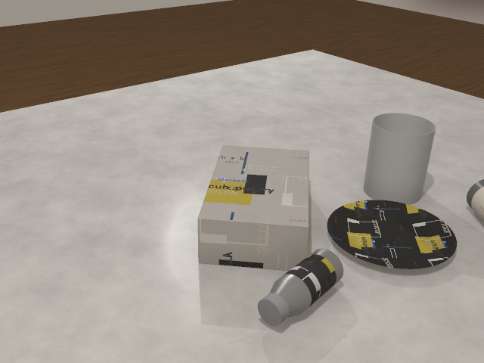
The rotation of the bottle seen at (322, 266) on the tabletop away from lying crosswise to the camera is 49°.
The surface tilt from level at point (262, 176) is 0°.
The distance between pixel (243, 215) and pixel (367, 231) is 186 mm.
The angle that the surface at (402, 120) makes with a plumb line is 0°.
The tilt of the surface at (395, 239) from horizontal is 0°.
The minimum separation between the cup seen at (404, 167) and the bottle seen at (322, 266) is 209 mm.
